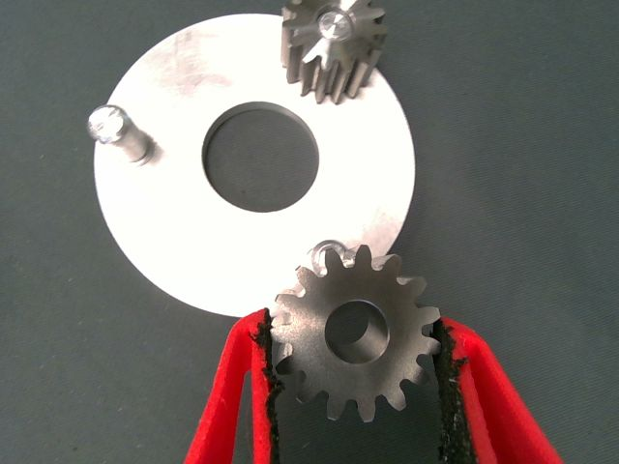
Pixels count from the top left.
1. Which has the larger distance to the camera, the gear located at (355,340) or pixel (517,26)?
The farther one is pixel (517,26).
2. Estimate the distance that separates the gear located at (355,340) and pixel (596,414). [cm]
Somewhere around 14.5cm.
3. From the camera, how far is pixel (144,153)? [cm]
The depth is 15.1cm.
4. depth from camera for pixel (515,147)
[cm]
Roughly 18.2cm from the viewpoint.
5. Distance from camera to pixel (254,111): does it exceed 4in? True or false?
true
